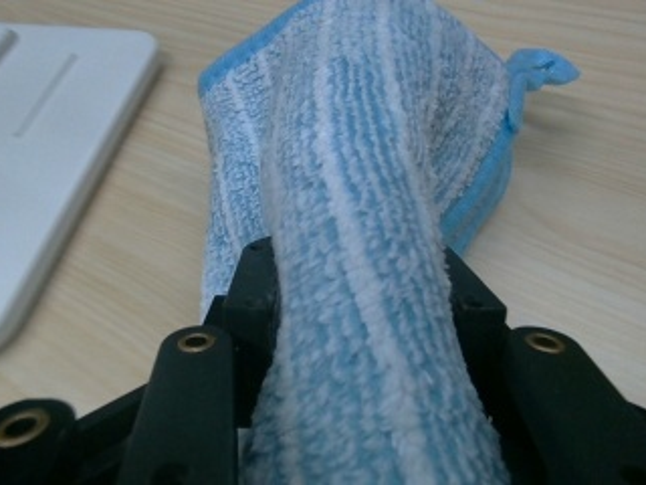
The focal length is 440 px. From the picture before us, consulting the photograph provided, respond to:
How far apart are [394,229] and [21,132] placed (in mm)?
187

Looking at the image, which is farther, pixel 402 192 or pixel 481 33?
pixel 481 33

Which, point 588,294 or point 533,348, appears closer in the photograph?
point 533,348

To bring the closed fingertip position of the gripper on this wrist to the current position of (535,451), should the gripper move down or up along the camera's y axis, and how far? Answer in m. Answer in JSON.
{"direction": "down", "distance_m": 0.020}

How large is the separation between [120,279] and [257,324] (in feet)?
0.35

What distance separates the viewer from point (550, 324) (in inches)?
5.36

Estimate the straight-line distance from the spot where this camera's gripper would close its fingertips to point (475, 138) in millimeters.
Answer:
59

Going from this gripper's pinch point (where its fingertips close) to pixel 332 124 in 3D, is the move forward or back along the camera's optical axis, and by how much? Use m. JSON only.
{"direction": "back", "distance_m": 0.025}

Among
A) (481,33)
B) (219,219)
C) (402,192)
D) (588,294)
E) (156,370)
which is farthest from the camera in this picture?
(481,33)

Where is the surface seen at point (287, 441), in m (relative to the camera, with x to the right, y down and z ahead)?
(-0.005, 0.028, 0.062)

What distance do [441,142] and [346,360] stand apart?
0.08 meters

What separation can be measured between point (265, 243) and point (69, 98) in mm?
160

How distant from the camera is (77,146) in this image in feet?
0.59

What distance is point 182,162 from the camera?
0.18 metres

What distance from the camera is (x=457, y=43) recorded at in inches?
4.95

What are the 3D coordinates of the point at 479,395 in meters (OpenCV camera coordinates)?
(0.026, 0.026, 0.074)

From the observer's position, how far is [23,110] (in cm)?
19.4

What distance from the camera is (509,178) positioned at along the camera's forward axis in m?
0.17

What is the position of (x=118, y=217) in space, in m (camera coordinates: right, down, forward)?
(-0.082, -0.010, 0.172)

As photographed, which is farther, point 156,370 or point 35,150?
point 35,150

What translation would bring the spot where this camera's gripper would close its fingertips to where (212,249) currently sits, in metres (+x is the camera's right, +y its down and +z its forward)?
(-0.033, -0.005, 0.002)

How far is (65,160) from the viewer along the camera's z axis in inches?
6.95

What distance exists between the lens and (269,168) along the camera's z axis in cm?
9.4

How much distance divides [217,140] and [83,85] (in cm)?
11.9

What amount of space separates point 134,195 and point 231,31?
114mm

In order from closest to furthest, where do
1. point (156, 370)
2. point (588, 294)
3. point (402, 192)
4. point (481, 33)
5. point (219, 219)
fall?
point (156, 370)
point (402, 192)
point (219, 219)
point (588, 294)
point (481, 33)

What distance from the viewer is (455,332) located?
0.233 feet
